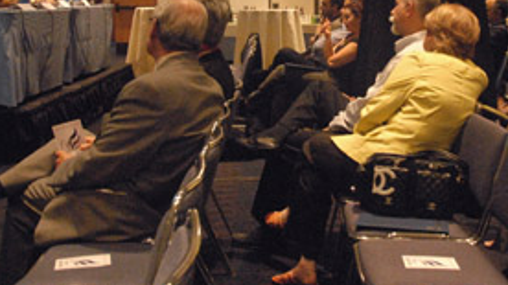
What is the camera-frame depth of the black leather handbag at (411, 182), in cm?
253.9
